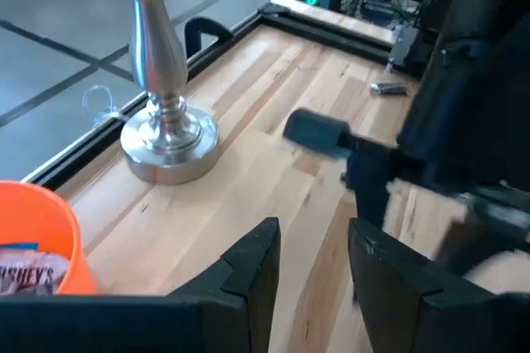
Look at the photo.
| the orange cup L/R of the jaws | Left |
| the orange cup approach depth from the jaw tips | 5.8 inches |
